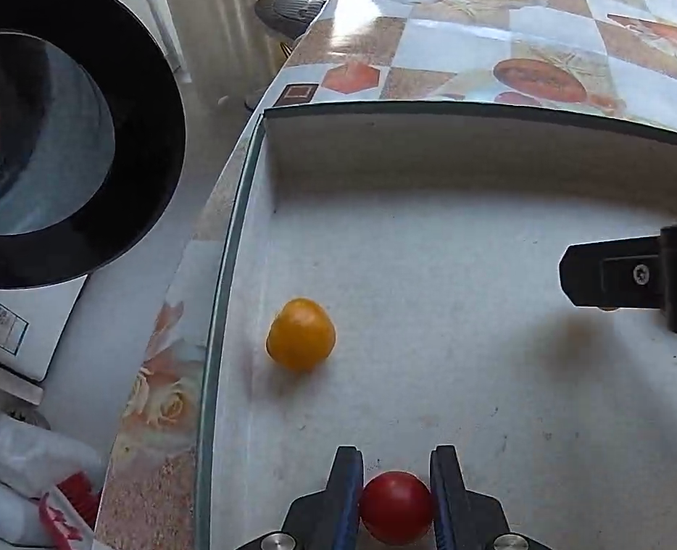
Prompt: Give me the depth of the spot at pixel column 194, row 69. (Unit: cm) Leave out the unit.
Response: 100.6

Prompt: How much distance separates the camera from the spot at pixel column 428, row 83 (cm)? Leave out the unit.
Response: 21.9

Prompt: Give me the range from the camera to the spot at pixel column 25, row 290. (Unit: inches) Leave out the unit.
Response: 26.4

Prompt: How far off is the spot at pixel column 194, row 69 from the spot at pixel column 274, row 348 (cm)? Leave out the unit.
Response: 108.6

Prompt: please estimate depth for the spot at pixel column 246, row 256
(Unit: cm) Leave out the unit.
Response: 14.5

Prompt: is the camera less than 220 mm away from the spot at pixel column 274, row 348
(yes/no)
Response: Yes.

